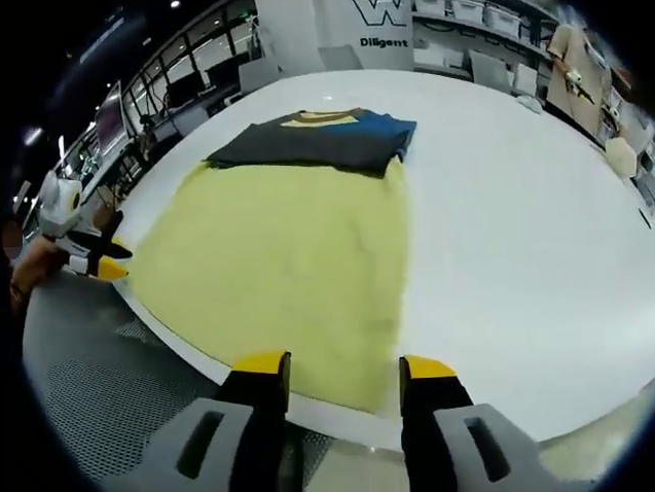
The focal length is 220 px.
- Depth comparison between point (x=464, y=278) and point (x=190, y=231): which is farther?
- Point (x=190, y=231)
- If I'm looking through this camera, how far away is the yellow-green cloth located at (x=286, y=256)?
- 0.178 m
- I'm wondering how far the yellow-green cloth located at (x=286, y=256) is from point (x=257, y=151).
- 0.215 m
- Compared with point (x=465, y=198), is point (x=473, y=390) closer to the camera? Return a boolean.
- True
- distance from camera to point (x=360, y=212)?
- 0.193 m
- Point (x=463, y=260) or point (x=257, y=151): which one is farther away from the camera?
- Point (x=257, y=151)
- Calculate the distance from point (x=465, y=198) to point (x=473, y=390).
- 0.178 m
